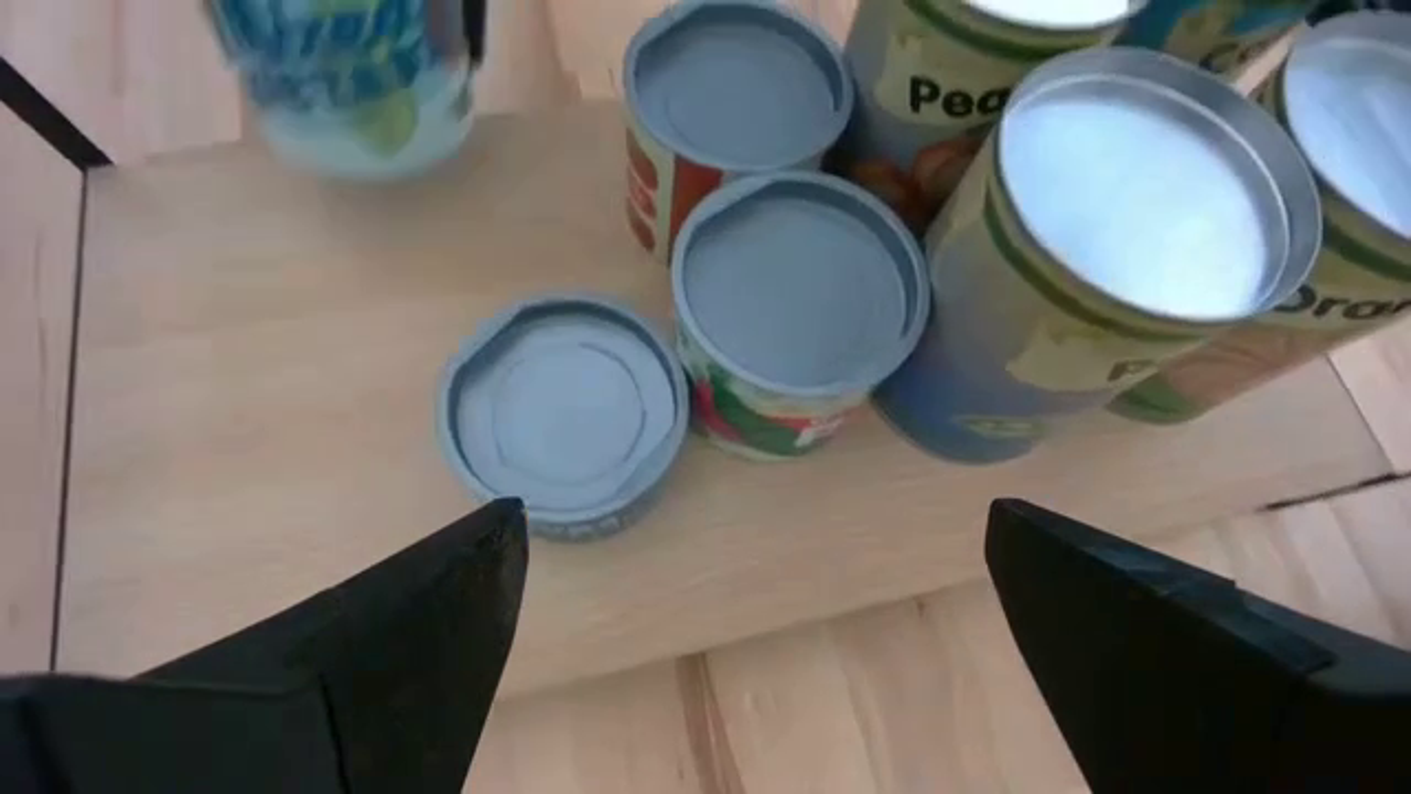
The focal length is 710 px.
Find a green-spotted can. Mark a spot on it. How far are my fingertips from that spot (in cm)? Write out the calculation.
Where the fingertips would meet: at (769, 524), depth ~ 10.9 cm
Green-spotted can: at (801, 296), depth ~ 18.4 cm
Forward = object depth - fingertip depth = 18.4 - 10.9 = 7.5 cm
Right of the fingertips ~ 1.6 cm
Down from the fingertips ~ -4.6 cm
Total distance = sqrt(forward**2 + right**2 + down**2) = sqrt(7.5**2 + 1.6**2 + (-4.6)**2) = 8.9 cm
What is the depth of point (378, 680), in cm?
6.6
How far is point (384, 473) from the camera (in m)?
0.209
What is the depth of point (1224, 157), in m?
0.154
